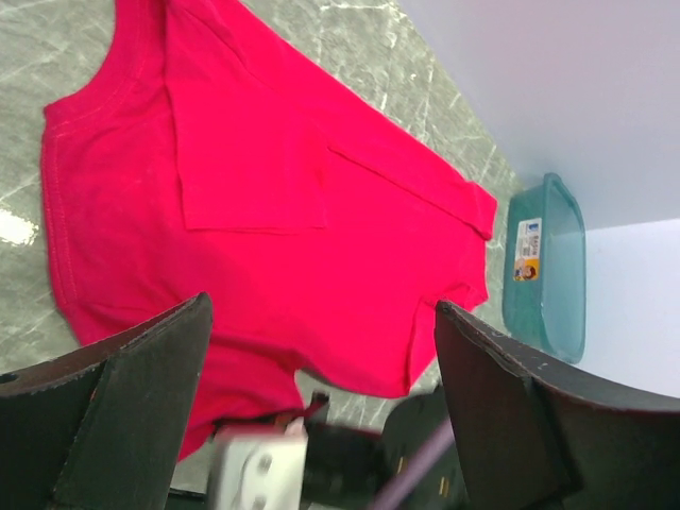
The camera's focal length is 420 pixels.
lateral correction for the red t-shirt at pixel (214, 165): Left.
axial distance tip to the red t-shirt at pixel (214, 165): 0.230 metres.
